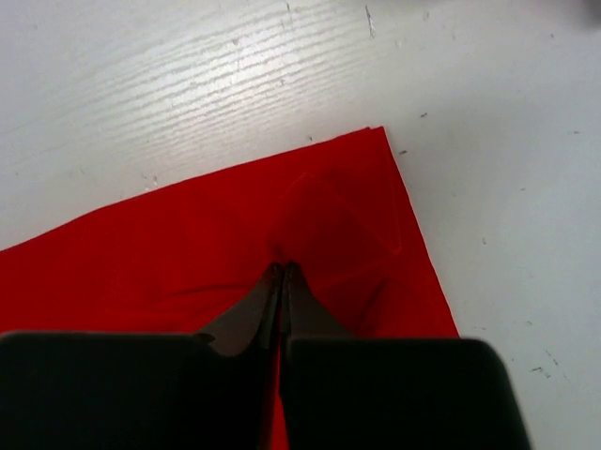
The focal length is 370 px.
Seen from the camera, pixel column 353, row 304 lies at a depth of 222 millimetres.
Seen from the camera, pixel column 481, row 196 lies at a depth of 211 millimetres.
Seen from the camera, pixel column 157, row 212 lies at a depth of 214 millimetres.
